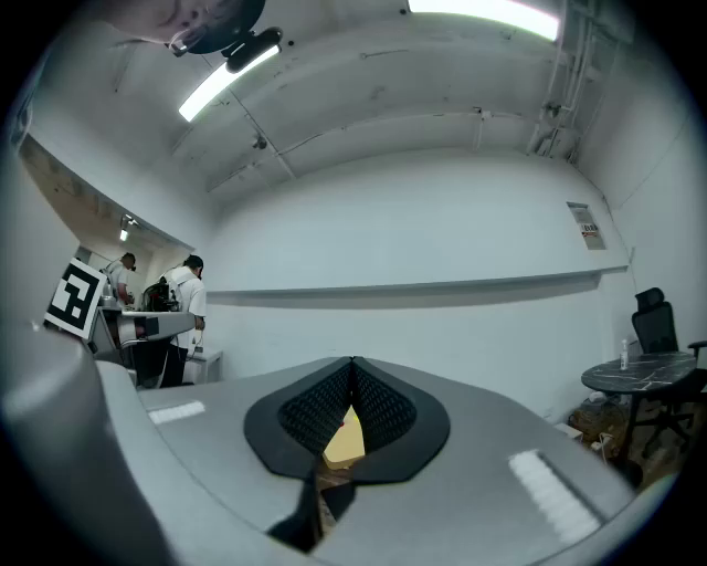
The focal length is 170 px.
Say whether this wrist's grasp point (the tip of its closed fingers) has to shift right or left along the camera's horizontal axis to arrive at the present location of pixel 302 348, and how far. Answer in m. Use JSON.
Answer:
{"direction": "left", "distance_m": 0.455}

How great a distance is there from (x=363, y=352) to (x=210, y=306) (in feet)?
7.50

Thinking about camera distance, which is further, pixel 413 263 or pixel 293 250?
pixel 293 250

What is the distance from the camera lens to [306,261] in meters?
1.48

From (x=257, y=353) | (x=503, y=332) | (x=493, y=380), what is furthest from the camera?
(x=257, y=353)

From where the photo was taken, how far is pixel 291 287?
1427 mm

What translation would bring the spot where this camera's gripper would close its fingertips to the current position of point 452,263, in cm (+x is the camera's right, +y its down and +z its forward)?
(71.2, -14.5, 99.8)

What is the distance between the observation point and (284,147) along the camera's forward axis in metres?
1.61

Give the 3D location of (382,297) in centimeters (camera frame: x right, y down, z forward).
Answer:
(22.7, 17.4, 133.1)

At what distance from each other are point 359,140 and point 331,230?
1.13m

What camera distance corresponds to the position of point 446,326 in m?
1.11

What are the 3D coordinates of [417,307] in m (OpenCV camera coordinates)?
(0.478, 0.241, 1.225)

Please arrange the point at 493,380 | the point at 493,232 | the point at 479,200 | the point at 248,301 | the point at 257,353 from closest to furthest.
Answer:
the point at 493,380, the point at 493,232, the point at 479,200, the point at 257,353, the point at 248,301

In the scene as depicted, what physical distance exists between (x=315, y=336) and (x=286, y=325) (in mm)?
334

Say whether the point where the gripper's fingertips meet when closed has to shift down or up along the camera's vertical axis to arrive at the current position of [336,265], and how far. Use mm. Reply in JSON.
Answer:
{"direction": "up", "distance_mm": 141}

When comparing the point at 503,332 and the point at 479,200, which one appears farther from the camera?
the point at 479,200

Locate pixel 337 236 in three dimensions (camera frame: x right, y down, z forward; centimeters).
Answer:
(-15.5, -36.5, 147.7)

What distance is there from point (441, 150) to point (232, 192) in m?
3.09

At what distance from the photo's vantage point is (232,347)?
1.59 m

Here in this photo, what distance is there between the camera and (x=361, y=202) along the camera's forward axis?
1.54m

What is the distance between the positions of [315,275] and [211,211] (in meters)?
2.57

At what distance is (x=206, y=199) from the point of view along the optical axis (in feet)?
6.97

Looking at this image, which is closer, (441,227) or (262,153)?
(441,227)

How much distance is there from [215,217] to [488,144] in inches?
165.41

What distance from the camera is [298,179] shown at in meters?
2.03

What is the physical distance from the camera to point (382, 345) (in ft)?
3.93

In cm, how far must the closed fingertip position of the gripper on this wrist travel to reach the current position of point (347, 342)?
126.8
